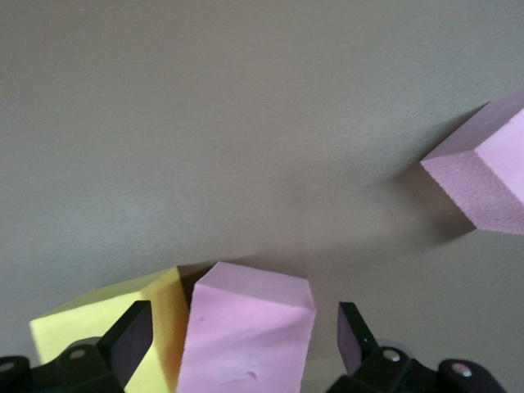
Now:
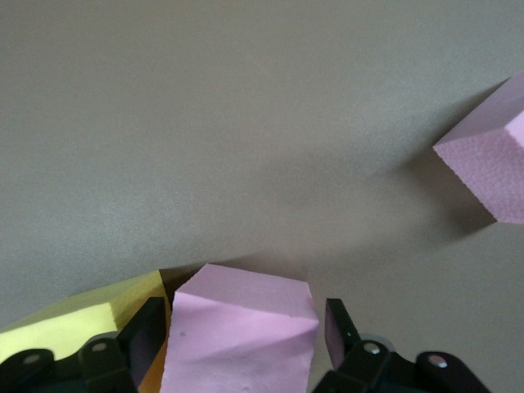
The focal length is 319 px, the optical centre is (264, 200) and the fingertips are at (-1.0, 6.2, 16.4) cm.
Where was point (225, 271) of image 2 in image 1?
[236, 268]
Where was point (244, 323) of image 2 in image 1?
[253, 311]
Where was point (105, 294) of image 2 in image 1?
[128, 286]
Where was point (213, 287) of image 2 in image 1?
[226, 281]
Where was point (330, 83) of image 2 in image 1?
[330, 104]
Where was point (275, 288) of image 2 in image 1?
[279, 283]
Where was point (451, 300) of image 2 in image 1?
[435, 297]
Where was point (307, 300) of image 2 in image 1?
[307, 294]
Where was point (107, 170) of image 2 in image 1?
[132, 178]
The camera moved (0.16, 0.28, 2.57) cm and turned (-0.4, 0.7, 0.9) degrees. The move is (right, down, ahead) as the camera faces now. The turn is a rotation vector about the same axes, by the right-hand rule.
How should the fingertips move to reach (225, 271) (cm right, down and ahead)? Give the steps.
In image 1: (236, 268)
Lens distortion: small
Without the rotation = (236, 268) rotated by (0.4, -0.7, -0.9) degrees = (233, 266)
Parallax in x = 233 − 225 = 8 px, too small to triangulate
Estimated depth ≈ 18.4 cm
Right of the camera = (x − centre x) × depth ÷ focal length = (225 − 264) × 18.4 ÷ 319 = -2.2 cm
Down from the camera = (y − centre y) × depth ÷ focal length = (271 − 200) × 18.4 ÷ 319 = 4.1 cm
Offset = (right, down, depth) − fingertips = (-2.2, 4.1, 18.4) − (-1.0, 6.2, 16.4) = (-1.2, -2.1, 2.0) cm
Between the fingers? no
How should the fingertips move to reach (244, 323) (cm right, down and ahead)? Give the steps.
In image 1: (253, 311)
Lens distortion: small
Without the rotation = (253, 311) rotated by (0.4, -0.7, -0.9) degrees = (251, 309)
Parallax in y = 309 − 323 = -14 px
Pixels from centre = 309 − 200 = 109 px
Depth = (focal length × move down − pixels from centre × move ahead) ÷ parallax = (319 × 0.28 − 109 × 2.57) ÷ (-14) = (89.32 − 280.13) ÷ (-14) = -190.81 ÷ (-14) = 13.6 cm
Right of the camera = (x − centre x) × depth ÷ focal length = (244 − 264) × 13.6 ÷ 319 = -0.9 cm
Down from the camera = (y − centre y) × depth ÷ focal length = (323 − 200) × 13.6 ÷ 319 = 5.2 cm
Offset = (right, down, depth) − fingertips = (-0.9, 5.2, 13.6) − (-1.0, 6.2, 16.4) = (0.1, -1.0, -2.8) cm
Between the fingers? maybe
